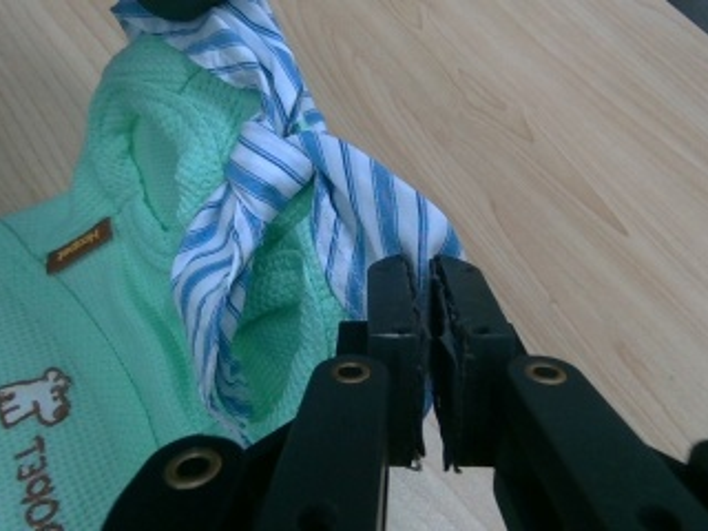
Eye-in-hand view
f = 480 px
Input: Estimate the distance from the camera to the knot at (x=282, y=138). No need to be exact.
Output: 4 inches
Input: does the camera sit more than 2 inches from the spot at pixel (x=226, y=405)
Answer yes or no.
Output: Yes
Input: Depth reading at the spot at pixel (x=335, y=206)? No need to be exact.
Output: 4 inches
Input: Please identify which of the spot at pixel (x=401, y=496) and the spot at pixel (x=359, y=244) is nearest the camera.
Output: The spot at pixel (x=359, y=244)
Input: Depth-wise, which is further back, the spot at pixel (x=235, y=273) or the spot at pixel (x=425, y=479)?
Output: The spot at pixel (x=425, y=479)
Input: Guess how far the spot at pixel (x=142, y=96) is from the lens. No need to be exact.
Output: 5 inches
